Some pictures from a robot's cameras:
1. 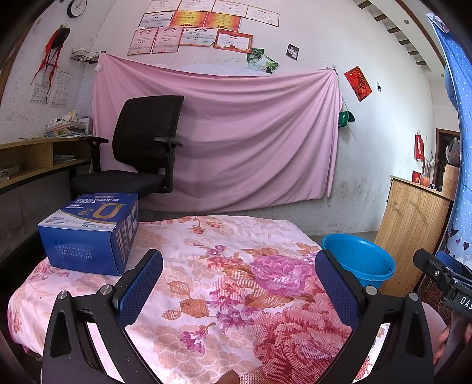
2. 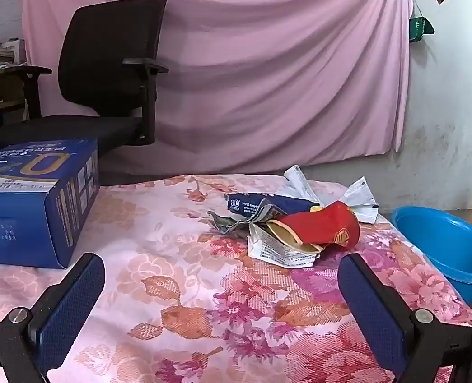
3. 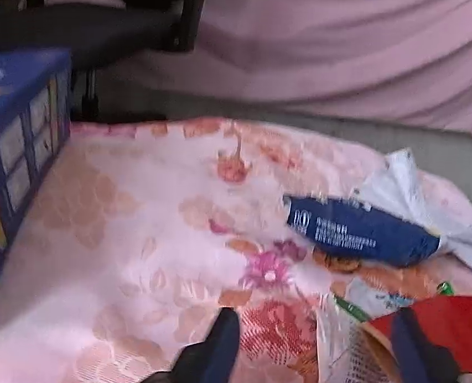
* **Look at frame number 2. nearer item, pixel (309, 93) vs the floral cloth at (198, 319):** the floral cloth at (198, 319)
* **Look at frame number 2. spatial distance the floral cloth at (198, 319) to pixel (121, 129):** 67.8 cm
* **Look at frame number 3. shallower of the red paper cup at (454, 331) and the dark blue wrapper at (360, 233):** the red paper cup
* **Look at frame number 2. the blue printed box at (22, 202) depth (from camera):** 16.5 cm
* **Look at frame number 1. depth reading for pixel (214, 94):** 103.4 cm
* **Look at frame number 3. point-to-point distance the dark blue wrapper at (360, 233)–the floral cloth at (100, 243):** 15.4 cm
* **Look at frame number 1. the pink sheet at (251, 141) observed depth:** 117.9 cm
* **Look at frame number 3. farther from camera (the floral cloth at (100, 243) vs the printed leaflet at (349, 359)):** the floral cloth
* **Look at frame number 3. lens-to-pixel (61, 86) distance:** 21.0 cm
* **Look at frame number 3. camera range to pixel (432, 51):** 88.4 cm
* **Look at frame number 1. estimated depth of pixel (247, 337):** 14.4 cm
